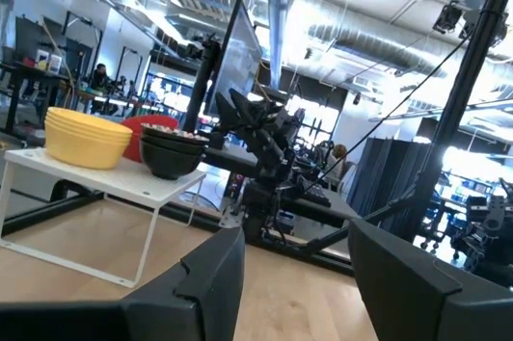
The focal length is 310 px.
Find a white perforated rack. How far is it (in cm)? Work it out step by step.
Location: (128, 182)
Opposite edges: (86, 273), (104, 170)
Span in the image = sqrt((104 - 86)^2 + (273 - 170)^2) = 105 px
True span: about 15.0 cm
Depth = focal length * true span / span in the image = 310 * 15.0 / 105 = 44.3 cm
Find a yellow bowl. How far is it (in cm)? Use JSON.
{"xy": [83, 152], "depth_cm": 42.8}
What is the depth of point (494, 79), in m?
4.095
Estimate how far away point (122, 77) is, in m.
4.737
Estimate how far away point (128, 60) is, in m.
4.764
